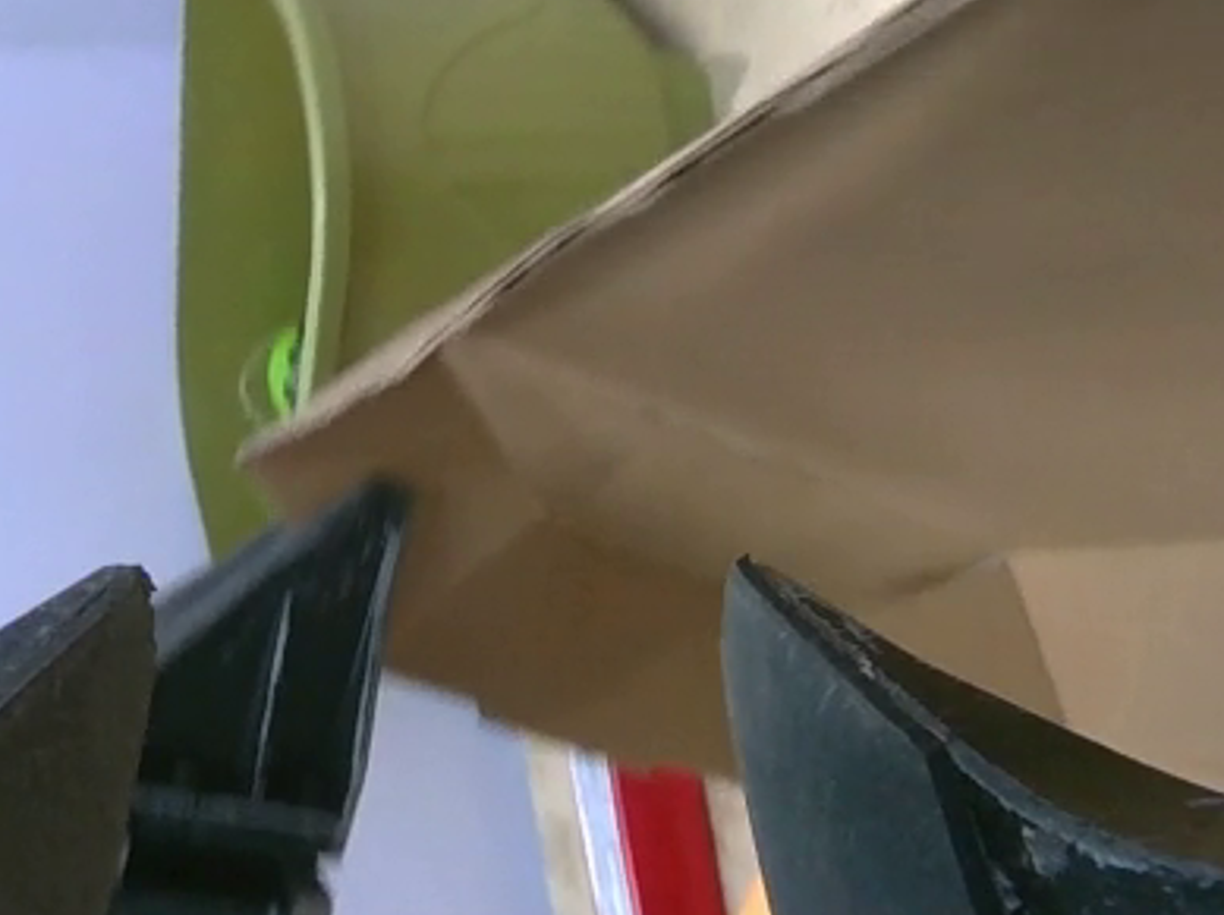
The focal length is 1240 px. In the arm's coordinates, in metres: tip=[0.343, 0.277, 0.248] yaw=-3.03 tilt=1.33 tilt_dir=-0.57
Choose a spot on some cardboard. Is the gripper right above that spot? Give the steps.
Cardboard: at (1017, 334)
Where the gripper would land: right of the picture
Gap right in the picture ~ -0.039 m
Gap up in the picture ~ 0.022 m
Picture right, in the arm's axes = (cos(yaw), sin(yaw)) = (cos(-3.03), sin(-3.03)) = (-0.994, -0.111)
Picture up, in the arm's axes = (-sin(yaw), cos(yaw)) = (0.111, -0.994)
Move = gap right * picture right + gap up * picture up = -0.039 * (-0.994, -0.111) + 0.022 * (0.111, -0.994) = (0.041, -0.018) m
Target = tip + move = (0.343, 0.277) + (0.041, -0.018) = (0.384, 0.259) m
Distance to move = sqrt(0.041**2 + (-0.018)**2) = 0.045 m
Lined up (within 0.02 m)? 0.045 >= 0.02, so no
